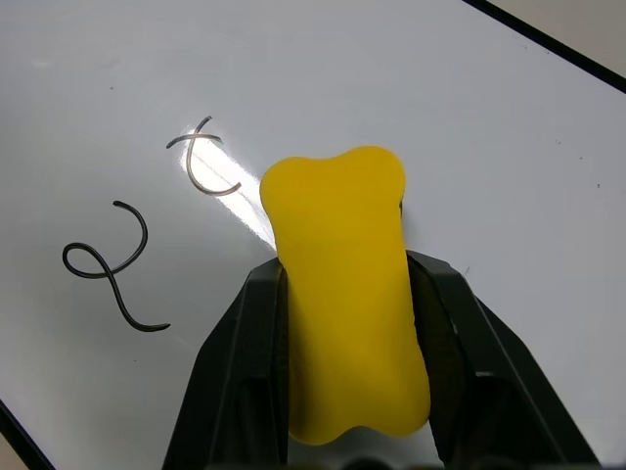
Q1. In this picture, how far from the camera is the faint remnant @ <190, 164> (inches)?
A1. 5.0in.

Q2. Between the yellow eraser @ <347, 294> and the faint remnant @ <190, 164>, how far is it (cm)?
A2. 7.4cm.

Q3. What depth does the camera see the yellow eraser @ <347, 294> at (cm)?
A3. 8.3cm.

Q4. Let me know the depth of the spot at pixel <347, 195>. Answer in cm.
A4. 9.2cm.

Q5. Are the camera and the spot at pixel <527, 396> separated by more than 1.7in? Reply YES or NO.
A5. YES.

